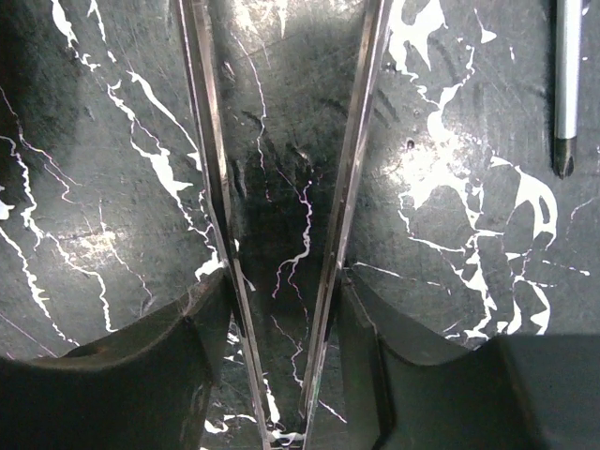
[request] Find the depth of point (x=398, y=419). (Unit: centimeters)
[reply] 6.3 centimeters.
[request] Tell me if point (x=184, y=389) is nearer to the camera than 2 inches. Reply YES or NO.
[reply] NO.
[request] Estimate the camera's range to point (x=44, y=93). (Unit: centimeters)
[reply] 13.0 centimeters.
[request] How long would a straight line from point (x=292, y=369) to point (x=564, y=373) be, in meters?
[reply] 0.150 meters.
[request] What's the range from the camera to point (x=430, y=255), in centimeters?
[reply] 14.7 centimeters.
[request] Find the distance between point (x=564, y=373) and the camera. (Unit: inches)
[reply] 1.2 inches.
